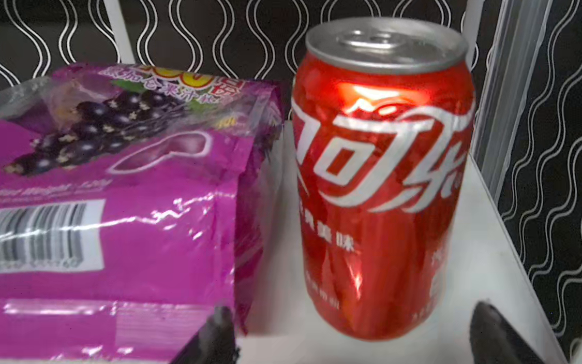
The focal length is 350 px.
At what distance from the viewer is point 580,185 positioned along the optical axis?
28.4cm

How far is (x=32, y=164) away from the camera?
6.31 inches

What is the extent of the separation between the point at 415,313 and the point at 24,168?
0.164 m

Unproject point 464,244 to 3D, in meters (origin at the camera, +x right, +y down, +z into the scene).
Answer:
(0.098, 0.033, 0.187)

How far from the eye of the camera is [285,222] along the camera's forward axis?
0.701 ft

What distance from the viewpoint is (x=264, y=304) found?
176 millimetres

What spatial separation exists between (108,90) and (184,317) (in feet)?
0.421

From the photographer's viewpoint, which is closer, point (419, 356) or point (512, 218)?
point (419, 356)

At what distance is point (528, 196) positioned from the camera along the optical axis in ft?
1.231

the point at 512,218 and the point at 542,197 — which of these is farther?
the point at 512,218

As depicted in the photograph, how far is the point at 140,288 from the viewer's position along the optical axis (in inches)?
5.22

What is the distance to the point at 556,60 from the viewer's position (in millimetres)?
302

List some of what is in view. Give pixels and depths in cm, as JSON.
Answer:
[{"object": "purple packet", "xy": [62, 212], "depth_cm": 13.2}, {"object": "upright soda can", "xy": [379, 175], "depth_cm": 10.0}]

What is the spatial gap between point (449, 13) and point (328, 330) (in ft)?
1.136

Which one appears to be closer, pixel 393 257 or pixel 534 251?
pixel 393 257

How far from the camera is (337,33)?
111 millimetres

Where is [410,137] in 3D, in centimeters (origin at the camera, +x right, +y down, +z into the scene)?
(3.3, -1.2, 9.2)

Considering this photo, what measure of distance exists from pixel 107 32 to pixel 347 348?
1.314ft
